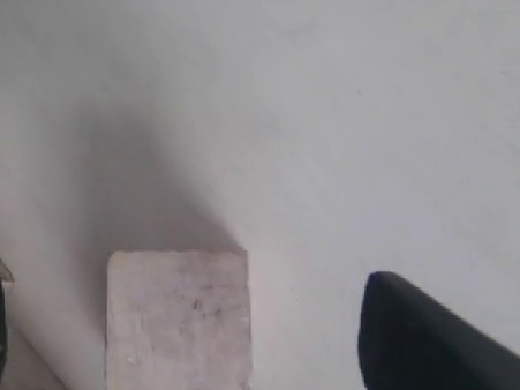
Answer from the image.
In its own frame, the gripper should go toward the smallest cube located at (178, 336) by 0.0 in to the left and 0.9 in down.
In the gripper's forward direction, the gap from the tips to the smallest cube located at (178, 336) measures 0.7 in.
